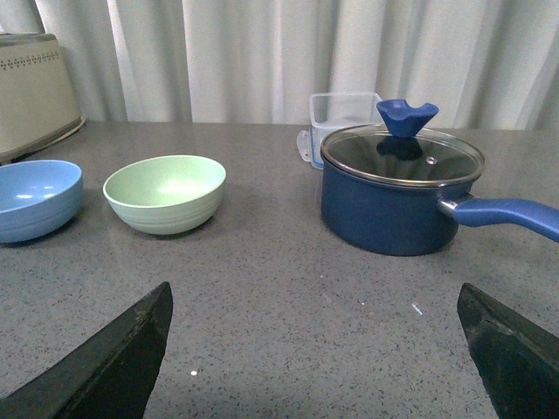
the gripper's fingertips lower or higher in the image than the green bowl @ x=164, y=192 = lower
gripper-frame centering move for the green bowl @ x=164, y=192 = 16 cm to the left, 13 cm down
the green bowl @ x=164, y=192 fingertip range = 39 cm
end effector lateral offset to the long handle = 17 cm to the right
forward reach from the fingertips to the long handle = 16 cm
